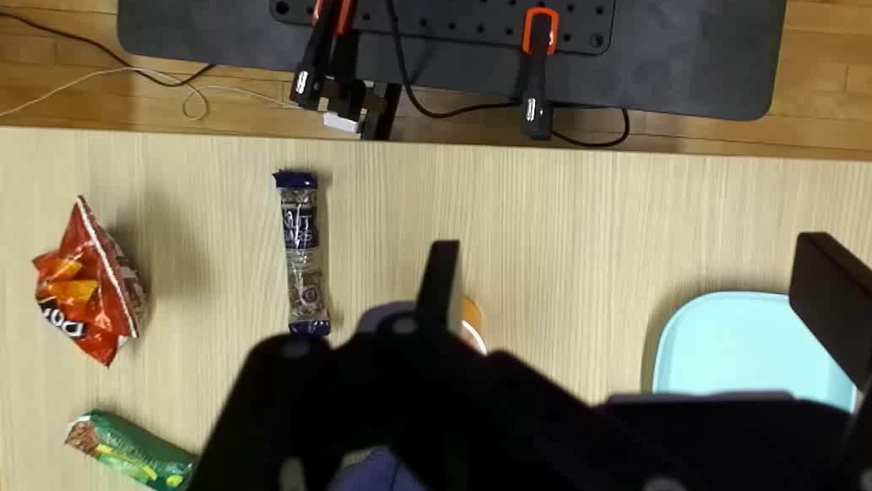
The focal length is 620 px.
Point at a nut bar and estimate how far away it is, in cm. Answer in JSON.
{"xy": [303, 249], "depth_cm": 59.0}
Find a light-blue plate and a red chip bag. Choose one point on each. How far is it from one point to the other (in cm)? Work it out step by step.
Light-blue plate: at (726, 343), depth ≈ 60.3 cm
Red chip bag: at (89, 286), depth ≈ 54.9 cm
Difference in the image plane ≈ 59.0 cm
Depth difference = 60.3 − 54.9 = 5.4 cm
Total distance = √(difference in the image plane² + depth difference²) = √(59.0² + 5.4²) = 59.2 cm
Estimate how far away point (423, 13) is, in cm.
54.5
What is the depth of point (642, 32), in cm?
54.8
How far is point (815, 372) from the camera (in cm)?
60.1
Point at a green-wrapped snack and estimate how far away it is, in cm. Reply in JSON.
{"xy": [131, 452], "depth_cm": 61.4}
